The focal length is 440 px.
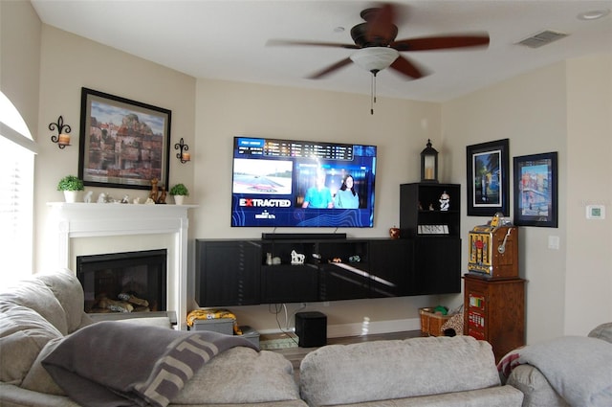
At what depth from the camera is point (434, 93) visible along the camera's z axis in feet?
17.1

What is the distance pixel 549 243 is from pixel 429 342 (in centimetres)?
323

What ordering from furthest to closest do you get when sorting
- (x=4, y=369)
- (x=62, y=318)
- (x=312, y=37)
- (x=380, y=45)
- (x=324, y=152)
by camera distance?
(x=324, y=152) > (x=312, y=37) > (x=380, y=45) > (x=62, y=318) > (x=4, y=369)

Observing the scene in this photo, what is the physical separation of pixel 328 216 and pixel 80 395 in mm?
4005

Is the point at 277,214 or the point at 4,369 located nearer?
the point at 4,369

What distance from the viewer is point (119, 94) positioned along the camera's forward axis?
394 centimetres

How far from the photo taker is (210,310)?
14.8ft

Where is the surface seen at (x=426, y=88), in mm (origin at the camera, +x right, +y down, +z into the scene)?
(1353, -1294, 5000)

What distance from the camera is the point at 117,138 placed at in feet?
12.8

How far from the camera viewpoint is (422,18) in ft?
10.3

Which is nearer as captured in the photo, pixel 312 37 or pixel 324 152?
pixel 312 37

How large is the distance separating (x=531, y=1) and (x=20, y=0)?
3274 millimetres

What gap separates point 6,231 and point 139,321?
1.08 meters

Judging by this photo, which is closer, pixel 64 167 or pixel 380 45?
pixel 380 45

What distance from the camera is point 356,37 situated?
292cm

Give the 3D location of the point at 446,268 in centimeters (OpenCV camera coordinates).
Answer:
(162, 75, 514)

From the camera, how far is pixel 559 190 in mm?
3980

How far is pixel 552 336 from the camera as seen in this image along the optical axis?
4031mm

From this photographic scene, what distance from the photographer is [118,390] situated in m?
1.13

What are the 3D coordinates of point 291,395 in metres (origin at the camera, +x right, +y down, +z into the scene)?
(-0.04, 0.53, 1.22)

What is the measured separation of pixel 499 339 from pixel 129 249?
3528 mm

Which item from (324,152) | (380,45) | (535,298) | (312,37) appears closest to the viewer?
(380,45)

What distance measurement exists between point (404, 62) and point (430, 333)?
3.28 m
